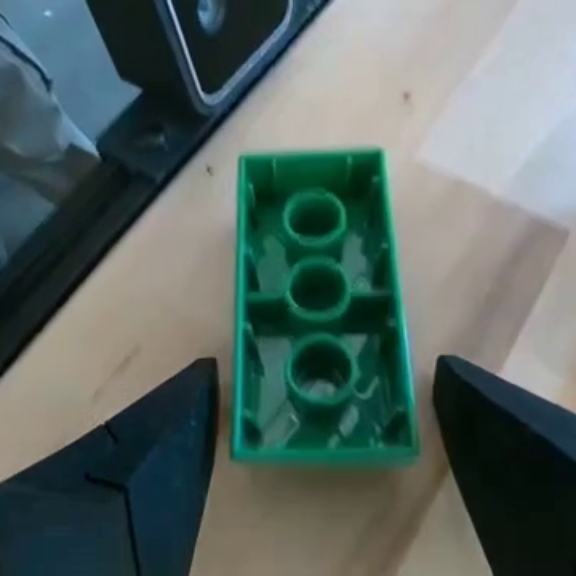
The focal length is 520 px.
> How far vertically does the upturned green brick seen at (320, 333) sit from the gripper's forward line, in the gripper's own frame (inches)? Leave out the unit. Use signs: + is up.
0.4
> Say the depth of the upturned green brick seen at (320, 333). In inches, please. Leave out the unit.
4.1
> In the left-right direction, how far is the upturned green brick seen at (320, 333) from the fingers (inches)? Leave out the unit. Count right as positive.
-0.1
